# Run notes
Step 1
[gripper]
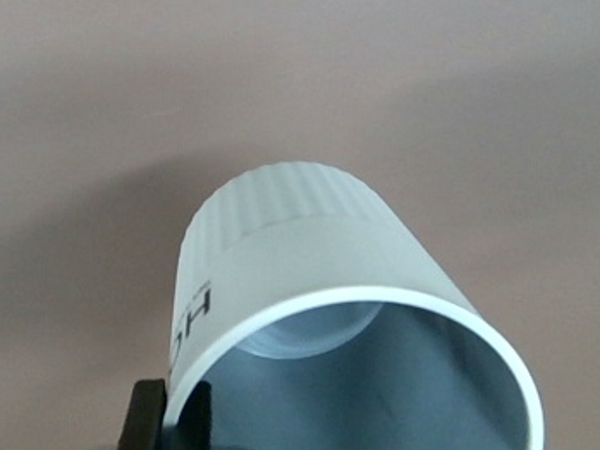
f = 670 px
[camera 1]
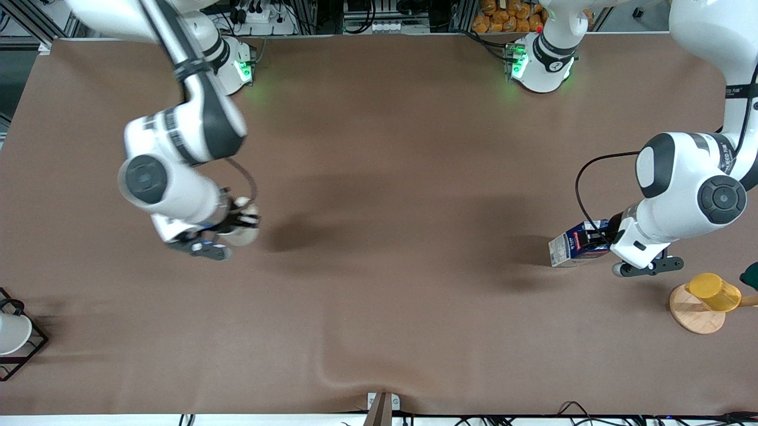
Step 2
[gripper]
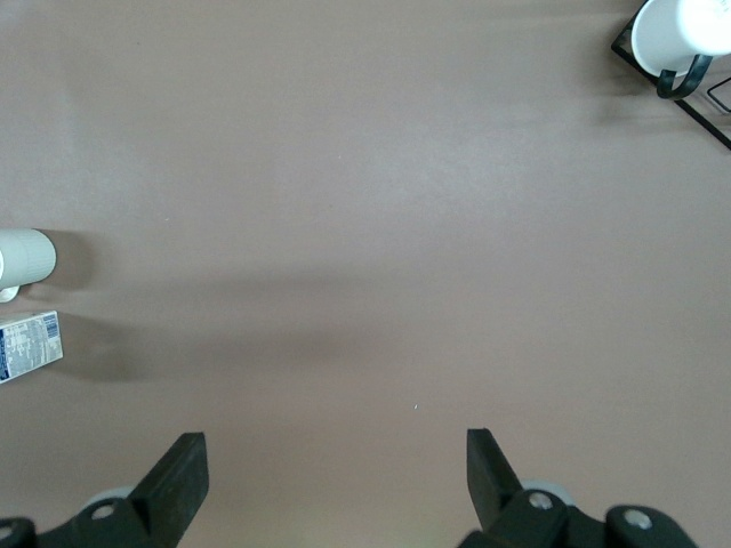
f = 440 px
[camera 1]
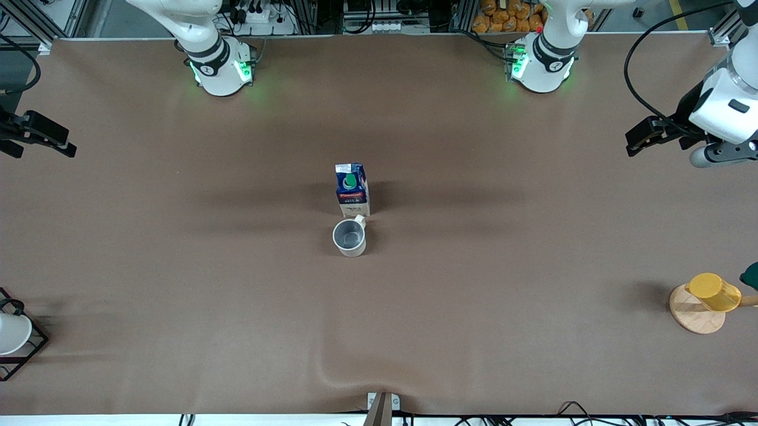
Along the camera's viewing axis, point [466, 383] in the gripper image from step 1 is 179 millimetres out.
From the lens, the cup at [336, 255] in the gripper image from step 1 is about 148 millimetres away.
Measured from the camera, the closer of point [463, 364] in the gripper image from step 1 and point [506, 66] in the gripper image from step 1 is point [463, 364] in the gripper image from step 1.
